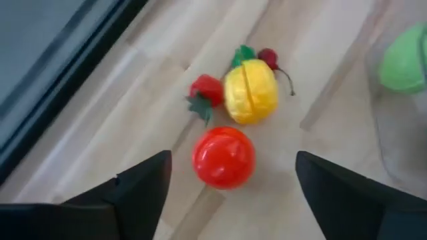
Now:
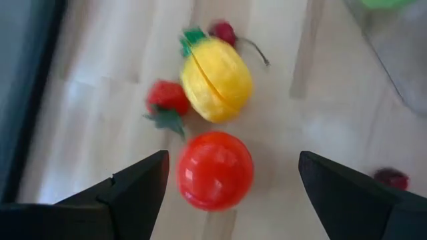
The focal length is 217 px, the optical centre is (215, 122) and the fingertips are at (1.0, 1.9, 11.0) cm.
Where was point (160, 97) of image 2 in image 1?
[203, 86]
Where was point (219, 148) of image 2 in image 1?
[234, 141]
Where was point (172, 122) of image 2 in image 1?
[204, 109]
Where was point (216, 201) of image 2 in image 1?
[216, 179]
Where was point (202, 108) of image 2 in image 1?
[233, 107]
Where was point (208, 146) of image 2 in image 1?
[226, 136]
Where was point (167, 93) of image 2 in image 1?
[210, 86]
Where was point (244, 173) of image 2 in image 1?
[245, 167]
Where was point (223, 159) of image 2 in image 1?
[234, 151]
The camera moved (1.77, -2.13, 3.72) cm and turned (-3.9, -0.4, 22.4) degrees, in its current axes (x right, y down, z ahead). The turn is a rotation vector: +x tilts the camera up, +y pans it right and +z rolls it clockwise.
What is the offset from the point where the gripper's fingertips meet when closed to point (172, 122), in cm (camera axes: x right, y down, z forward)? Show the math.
Same point in image 1: (204, 109)
Lens distortion: small
With the camera's turn undone = (204, 109) rotated by (3.9, 0.4, -22.4) degrees = (198, 99)
Shift in x = 198 - 172 = 26 px
Pixels from centre = 198 - 215 = -17 px
Depth = (focal length * move right - pixels from centre * move ahead) / shift = (217 * 1.77 - (-17) * 3.72) / 26 = (384.09 - (-63.24)) / 26 = 447.33 / 26 = 17.2 cm
Right of the camera = (x - centre x) * depth / focal length = (172 - 215) * 17.2 / 217 = -3.4 cm
Down from the camera = (y - centre y) * depth / focal length = (122 - 122) * 17.2 / 217 = 0.0 cm
Offset = (right, down, depth) - fingertips = (-3.4, 0.0, 17.2) - (1.0, 1.9, 11.0) = (-4.4, -1.9, 6.2) cm
Is that point where the fingertips would close? no
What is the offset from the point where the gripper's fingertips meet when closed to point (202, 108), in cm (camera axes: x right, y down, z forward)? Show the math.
Same point in image 1: (233, 107)
Lens distortion: small
With the camera's turn undone = (233, 107) rotated by (3.9, 0.4, -22.4) degrees = (225, 86)
Shift in x = 225 - 202 = 23 px
Pixels from centre = 225 - 215 = 10 px
Depth = (focal length * move right - pixels from centre * move ahead) / shift = (217 * 1.77 - 10 * 3.72) / 23 = (384.09 - 37.2) / 23 = 346.89 / 23 = 15.1 cm
Right of the camera = (x - centre x) * depth / focal length = (202 - 215) * 15.1 / 217 = -0.9 cm
Down from the camera = (y - centre y) * depth / focal length = (108 - 122) * 15.1 / 217 = -1.0 cm
Offset = (right, down, depth) - fingertips = (-0.9, -1.0, 15.1) - (1.0, 1.9, 11.0) = (-1.9, -2.9, 4.1) cm
Is that point where the fingertips would close? no
